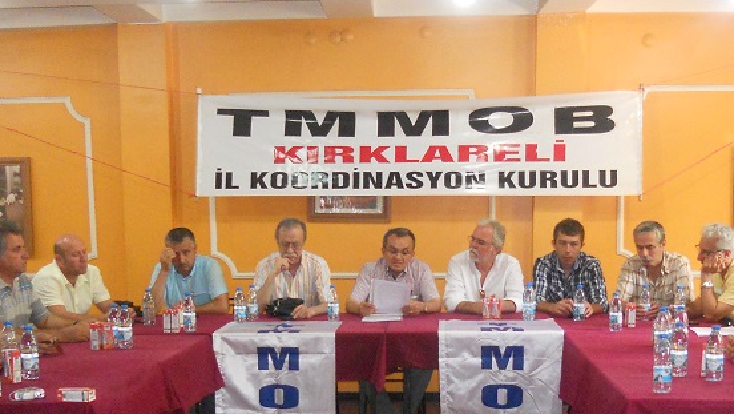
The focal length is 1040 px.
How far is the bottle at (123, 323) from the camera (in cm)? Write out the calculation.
Endpoints: (123, 303), (122, 349)
True span: about 22.4 cm
Apparent span = sqrt((123 - 122)^2 + (349 - 303)^2) = 46 px
Depth = focal length * true span / apparent span = 1040 * 22.4 / 46 = 506.4 cm
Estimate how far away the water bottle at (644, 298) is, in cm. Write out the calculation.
Endpoints: (646, 276), (643, 315)
True span: about 22.9 cm
Apparent span = sqrt((646 - 643)^2 + (315 - 276)^2) = 39 px
Depth = focal length * true span / apparent span = 1040 * 22.9 / 39 = 610.7 cm
